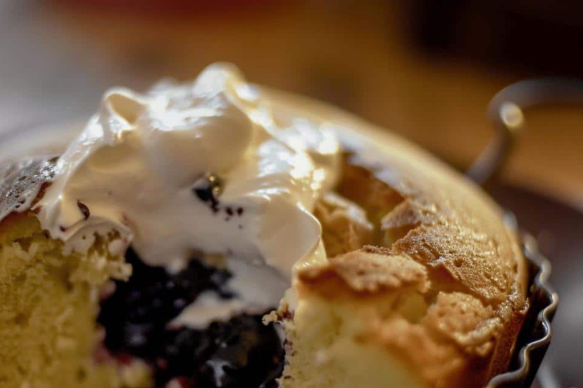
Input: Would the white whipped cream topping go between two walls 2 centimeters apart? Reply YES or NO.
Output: NO
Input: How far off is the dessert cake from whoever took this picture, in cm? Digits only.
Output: 19.1
